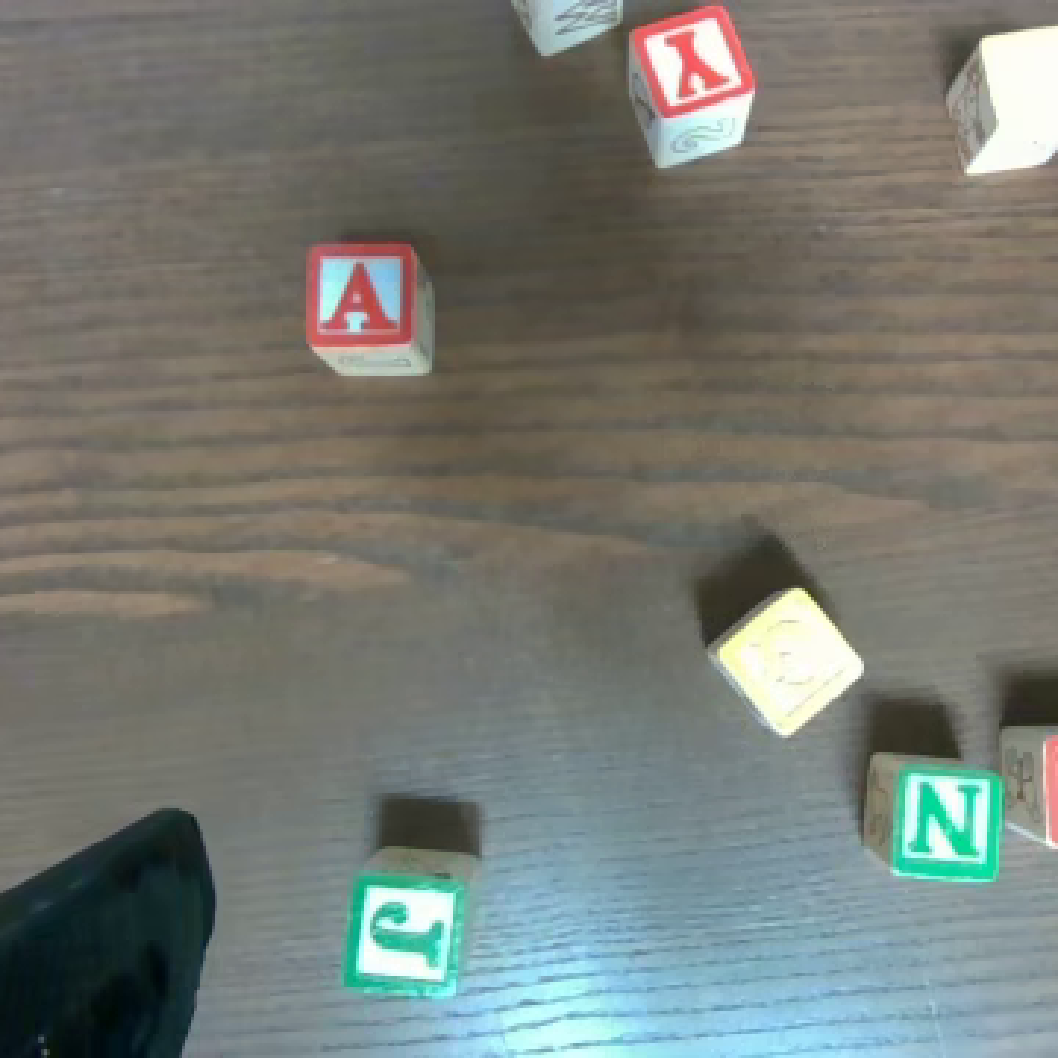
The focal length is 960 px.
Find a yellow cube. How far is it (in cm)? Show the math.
Location: (786, 659)
Edges: (748, 612), (825, 708)
Apparent span = √((825 - 748)² + (708 - 612)²) = 123 px
True span ≈ 3.3 cm
Depth = focal length · true span / apparent span = 960 · 3.3 / 123 = 25.8 cm
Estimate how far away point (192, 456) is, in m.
0.290
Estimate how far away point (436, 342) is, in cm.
29.7
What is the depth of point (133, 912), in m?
0.084
